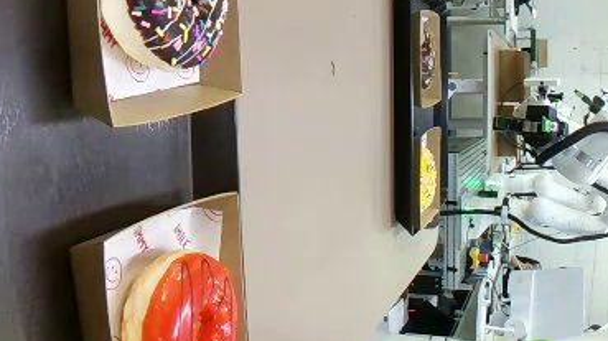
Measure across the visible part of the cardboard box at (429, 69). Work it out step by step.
Real span ≈ 15.3 cm
Edge pixels: (429, 12), (429, 106)
Span in the image = 106 − 12 = 94 px
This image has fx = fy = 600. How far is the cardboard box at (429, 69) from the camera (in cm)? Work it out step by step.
Distance from the camera = focal length × real span / span in the image = 600 × 15.3 / 94 = 97.7 cm
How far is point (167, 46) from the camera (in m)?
0.290
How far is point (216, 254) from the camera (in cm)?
38.4
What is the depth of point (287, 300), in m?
0.548
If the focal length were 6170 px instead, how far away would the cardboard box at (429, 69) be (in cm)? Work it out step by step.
Distance from the camera = focal length × real span / span in the image = 6170 × 15.3 / 94 = 1004.3 cm
